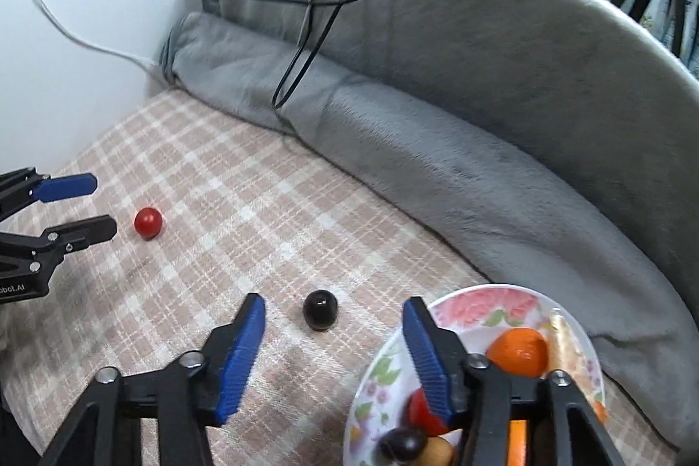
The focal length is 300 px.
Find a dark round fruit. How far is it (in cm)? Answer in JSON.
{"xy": [321, 309], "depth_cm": 17.6}
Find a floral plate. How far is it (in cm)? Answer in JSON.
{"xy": [470, 303], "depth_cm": 16.4}
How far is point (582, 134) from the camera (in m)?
0.137
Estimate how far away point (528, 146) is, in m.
0.177
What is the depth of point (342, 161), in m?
0.253
